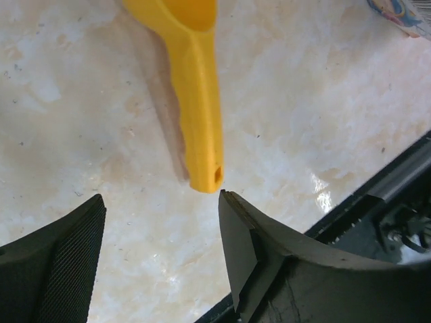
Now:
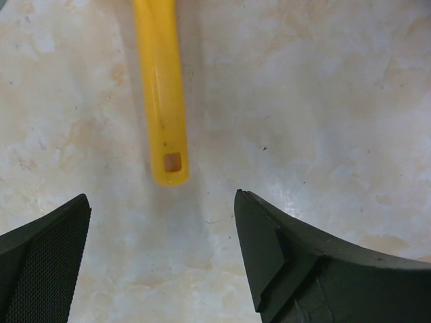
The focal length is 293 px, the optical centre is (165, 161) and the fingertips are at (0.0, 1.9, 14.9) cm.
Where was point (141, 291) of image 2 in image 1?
[189, 267]
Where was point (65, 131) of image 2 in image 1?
[97, 172]
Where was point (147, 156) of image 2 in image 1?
[181, 171]
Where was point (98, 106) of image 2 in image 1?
[122, 141]
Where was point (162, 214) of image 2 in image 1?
[193, 210]
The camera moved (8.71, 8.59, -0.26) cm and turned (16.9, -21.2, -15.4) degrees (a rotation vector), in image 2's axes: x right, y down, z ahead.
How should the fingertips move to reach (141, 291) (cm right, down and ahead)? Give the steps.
Match in image 1: (189, 267)
Lens distortion: small
Without the rotation = (189, 267) rotated by (-16.9, 21.2, 15.4) degrees = (269, 418)
Shift in x = 269 - 141 = 128 px
Pixels from centre = 269 - 165 = 104 px
Depth = (focal length * move right - pixels from centre * move ahead) / shift = (293 * 8.71 - 104 * (-0.26)) / 128 = (2552.03 - (-27.04)) / 128 = 2579.07 / 128 = 20.1 cm
Right of the camera = (x - centre x) * depth / focal length = (141 - 165) * 20.1 / 293 = -1.6 cm
Down from the camera = (y - centre y) * depth / focal length = (291 - 161) * 20.1 / 293 = 8.9 cm
From the fingertips = (right, down, depth) - fingertips = (-1.6, 8.9, 20.1) - (0.0, 1.9, 14.9) = (-1.6, 7.0, 5.2) cm
Between the fingers? no
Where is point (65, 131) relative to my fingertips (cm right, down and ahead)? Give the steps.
Match in image 1: (97, 172)
Lens distortion: small
Without the rotation = (97, 172) rotated by (-16.9, 21.2, 15.4) degrees = (193, 256)
Shift in x = 193 - 65 = 128 px
Pixels from centre = 193 - 165 = 28 px
Depth = (focal length * move right - pixels from centre * move ahead) / shift = (293 * 8.71 - 28 * (-0.26)) / 128 = (2552.03 - (-7.28)) / 128 = 2559.31 / 128 = 20.0 cm
Right of the camera = (x - centre x) * depth / focal length = (65 - 165) * 20.0 / 293 = -6.8 cm
Down from the camera = (y - centre y) * depth / focal length = (131 - 161) * 20.0 / 293 = -2.0 cm
From the fingertips = (right, down, depth) - fingertips = (-6.8, -2.0, 20.0) - (0.0, 1.9, 14.9) = (-6.8, -3.9, 5.1) cm
Between the fingers? no
